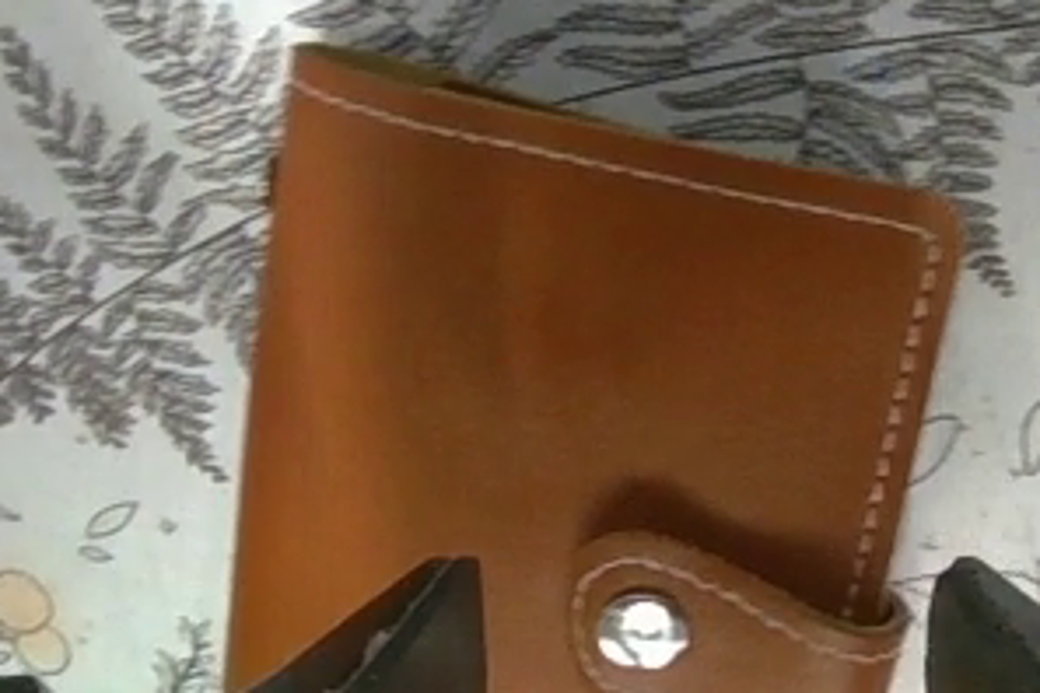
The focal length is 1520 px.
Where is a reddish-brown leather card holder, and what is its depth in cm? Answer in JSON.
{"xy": [597, 355], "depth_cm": 16.4}
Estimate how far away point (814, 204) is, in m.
0.15
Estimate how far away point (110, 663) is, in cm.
21.3
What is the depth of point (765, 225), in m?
0.16
